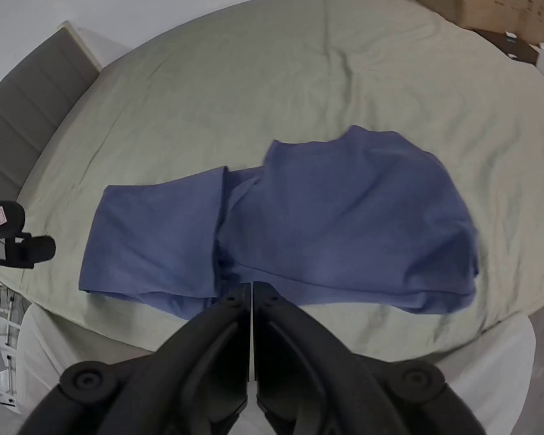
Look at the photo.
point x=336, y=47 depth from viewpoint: 35.7 cm
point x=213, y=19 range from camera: 64.8 cm
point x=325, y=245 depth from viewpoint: 20.0 cm
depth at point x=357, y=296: 18.3 cm
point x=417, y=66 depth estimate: 29.2 cm
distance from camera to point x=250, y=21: 53.5 cm
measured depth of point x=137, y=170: 33.2 cm
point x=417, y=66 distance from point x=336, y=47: 15.8 cm
